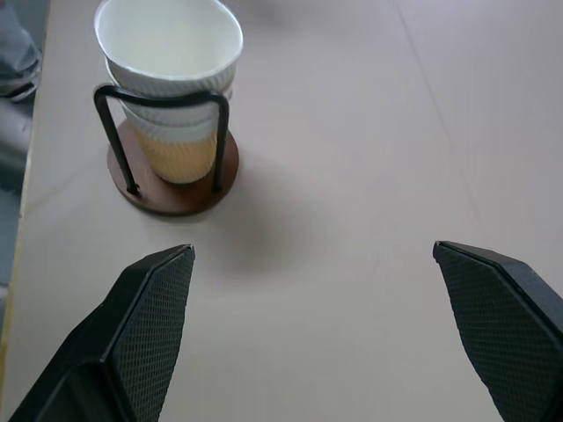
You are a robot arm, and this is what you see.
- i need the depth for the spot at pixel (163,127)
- about 21 centimeters
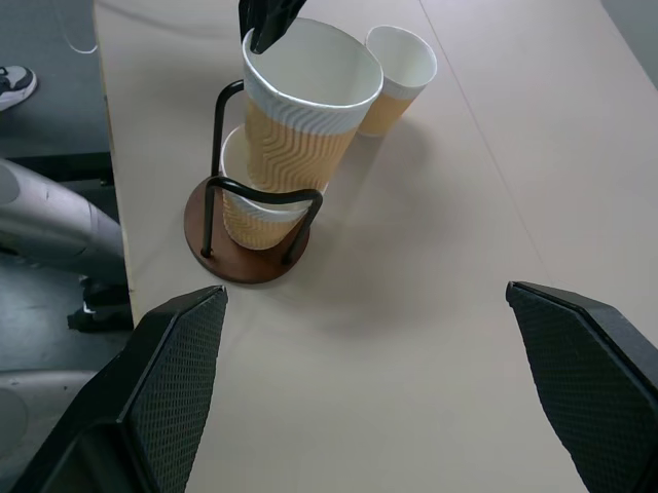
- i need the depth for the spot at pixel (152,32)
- about 40 centimeters
